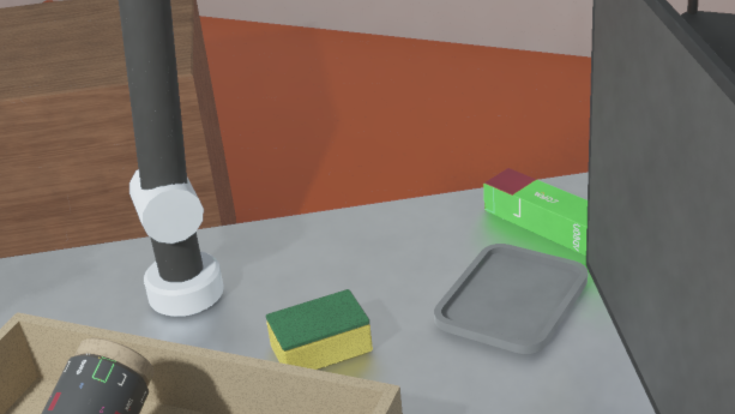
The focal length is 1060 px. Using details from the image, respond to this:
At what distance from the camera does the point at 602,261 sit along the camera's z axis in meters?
0.963

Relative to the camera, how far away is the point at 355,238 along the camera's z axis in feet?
4.075

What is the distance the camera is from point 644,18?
0.755 m

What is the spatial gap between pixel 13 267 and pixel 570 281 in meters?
0.643

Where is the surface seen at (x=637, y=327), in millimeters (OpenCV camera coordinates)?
(224, 99, 875)

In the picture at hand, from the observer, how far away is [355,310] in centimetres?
106.0

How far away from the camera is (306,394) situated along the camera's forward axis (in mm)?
942

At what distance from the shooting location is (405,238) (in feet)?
4.045

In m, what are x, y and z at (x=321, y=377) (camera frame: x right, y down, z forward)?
(-0.040, 0.149, 0.928)

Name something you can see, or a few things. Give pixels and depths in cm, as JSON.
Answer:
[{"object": "tray", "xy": [511, 298], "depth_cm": 111.5}, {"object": "sponge", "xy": [320, 331], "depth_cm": 103.6}, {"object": "jar", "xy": [89, 412], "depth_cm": 86.0}]

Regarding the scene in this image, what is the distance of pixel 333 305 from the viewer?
1070 millimetres

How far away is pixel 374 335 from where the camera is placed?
108.8 cm

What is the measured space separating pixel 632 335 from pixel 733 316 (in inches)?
9.53

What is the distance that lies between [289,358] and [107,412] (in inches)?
8.40
